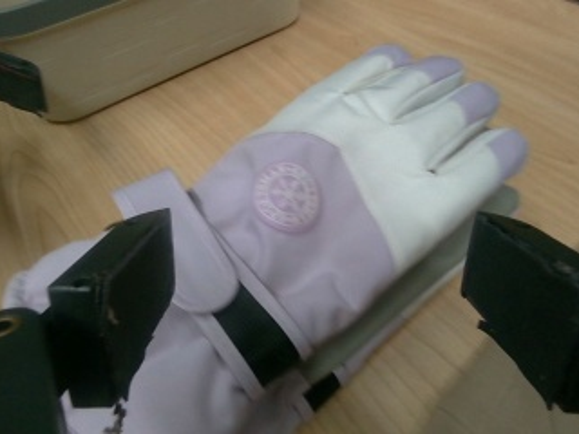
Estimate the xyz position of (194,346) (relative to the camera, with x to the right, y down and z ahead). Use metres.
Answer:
(-0.033, 0.044, 0.134)

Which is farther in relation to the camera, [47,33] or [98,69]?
[98,69]

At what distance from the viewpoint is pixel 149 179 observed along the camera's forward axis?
160 millimetres

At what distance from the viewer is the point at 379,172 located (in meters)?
0.164

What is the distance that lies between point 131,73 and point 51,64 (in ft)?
0.180

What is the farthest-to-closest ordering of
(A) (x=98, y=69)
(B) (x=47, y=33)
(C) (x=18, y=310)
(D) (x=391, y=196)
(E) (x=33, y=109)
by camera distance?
1. (A) (x=98, y=69)
2. (B) (x=47, y=33)
3. (E) (x=33, y=109)
4. (D) (x=391, y=196)
5. (C) (x=18, y=310)

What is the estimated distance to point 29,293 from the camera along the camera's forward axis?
0.139 metres

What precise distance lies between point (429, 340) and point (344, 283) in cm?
7.3

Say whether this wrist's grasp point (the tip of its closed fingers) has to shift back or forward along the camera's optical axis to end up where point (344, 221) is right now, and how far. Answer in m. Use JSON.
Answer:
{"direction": "forward", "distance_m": 0.041}

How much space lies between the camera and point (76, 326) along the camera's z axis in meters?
0.064

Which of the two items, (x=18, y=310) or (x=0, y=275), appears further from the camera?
(x=0, y=275)

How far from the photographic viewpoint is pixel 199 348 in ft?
0.437

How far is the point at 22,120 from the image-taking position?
0.297 meters

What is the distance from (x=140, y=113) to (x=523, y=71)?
0.978 feet

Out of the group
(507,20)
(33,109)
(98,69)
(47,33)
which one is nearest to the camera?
(33,109)

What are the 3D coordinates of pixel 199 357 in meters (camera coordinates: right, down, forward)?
(-0.031, 0.048, 0.132)

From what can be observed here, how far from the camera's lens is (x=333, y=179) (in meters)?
0.161

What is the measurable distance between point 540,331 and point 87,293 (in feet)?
0.267

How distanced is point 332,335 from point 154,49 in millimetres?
255

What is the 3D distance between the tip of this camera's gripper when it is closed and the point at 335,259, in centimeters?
3.8

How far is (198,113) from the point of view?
0.967 ft

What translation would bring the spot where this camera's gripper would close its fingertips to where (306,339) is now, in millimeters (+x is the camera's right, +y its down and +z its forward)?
(0, 33, 20)

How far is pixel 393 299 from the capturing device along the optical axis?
0.185 m

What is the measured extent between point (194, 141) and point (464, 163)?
0.589ft

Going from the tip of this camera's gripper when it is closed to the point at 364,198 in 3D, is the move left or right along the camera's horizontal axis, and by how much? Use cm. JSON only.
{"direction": "right", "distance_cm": 2.4}

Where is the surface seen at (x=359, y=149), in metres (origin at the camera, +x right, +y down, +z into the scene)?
(0.030, -0.029, 0.169)

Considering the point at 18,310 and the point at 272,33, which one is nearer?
the point at 18,310
